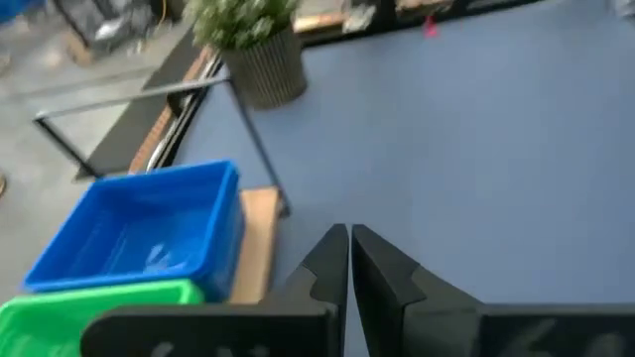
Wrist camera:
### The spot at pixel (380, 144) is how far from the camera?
around 17.9 inches

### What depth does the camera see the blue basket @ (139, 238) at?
around 14.0 inches

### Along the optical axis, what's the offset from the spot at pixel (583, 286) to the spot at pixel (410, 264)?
around -8.1 inches

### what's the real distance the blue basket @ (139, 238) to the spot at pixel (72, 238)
around 2.4 inches

